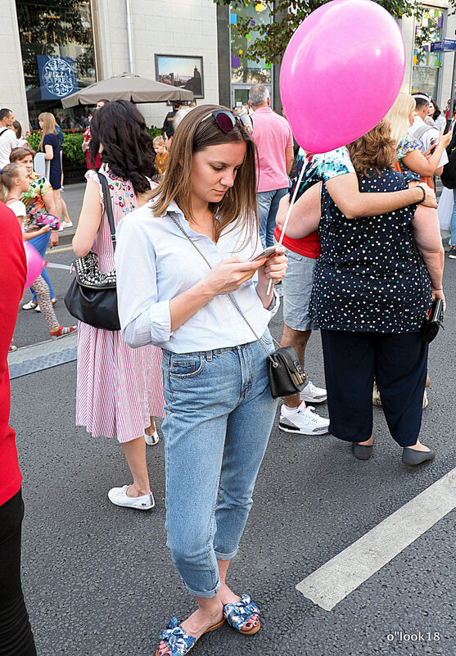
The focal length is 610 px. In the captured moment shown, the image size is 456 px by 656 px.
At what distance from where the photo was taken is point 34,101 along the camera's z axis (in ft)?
50.5

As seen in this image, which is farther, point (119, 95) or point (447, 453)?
point (119, 95)

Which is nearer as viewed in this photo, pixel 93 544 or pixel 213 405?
pixel 213 405

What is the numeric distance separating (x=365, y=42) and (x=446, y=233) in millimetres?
7891

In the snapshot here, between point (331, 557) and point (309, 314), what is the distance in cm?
123

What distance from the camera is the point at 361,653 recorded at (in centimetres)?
212

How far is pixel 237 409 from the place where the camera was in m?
2.02

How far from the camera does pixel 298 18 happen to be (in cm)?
1192

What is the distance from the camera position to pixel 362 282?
292cm

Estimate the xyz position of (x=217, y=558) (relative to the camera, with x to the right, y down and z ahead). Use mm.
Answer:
(-39, 845, 2217)

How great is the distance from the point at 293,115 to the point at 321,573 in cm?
183

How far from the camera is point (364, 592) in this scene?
2.40 meters

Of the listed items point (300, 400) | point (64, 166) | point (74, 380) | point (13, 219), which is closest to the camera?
point (13, 219)

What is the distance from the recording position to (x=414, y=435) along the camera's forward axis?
3221 mm

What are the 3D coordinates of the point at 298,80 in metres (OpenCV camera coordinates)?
(0.25, -0.88, 2.15)

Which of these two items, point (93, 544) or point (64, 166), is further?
point (64, 166)

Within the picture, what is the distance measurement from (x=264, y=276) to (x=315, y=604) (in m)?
1.30

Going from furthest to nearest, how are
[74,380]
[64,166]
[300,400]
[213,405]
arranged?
[64,166], [74,380], [300,400], [213,405]

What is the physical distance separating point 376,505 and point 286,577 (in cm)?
70

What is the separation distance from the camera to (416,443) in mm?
3279

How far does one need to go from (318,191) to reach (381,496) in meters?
1.55

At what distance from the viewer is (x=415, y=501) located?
117 inches

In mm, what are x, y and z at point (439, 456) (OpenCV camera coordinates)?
(1177, 717, 3377)
